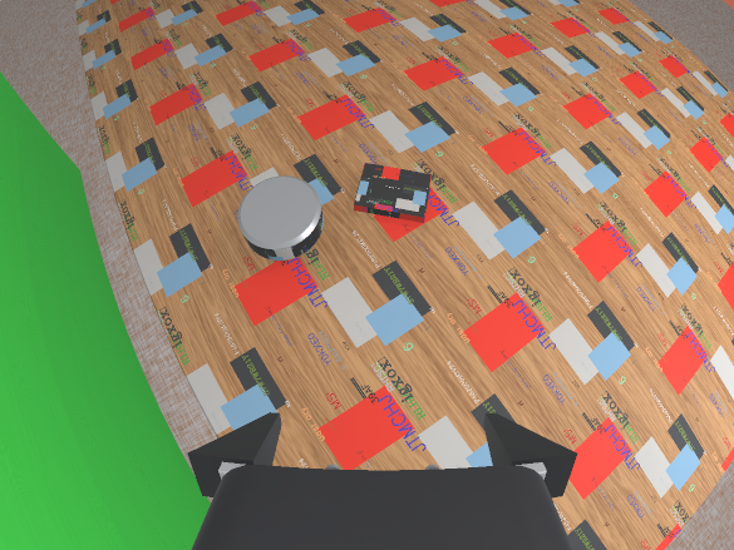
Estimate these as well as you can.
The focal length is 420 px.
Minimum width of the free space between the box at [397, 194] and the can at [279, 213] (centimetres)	3.3 cm
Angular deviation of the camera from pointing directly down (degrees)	22 degrees
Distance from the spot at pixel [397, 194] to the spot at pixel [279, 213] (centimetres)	12.4 cm
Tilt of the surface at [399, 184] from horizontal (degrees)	0 degrees
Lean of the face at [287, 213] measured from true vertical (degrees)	90 degrees
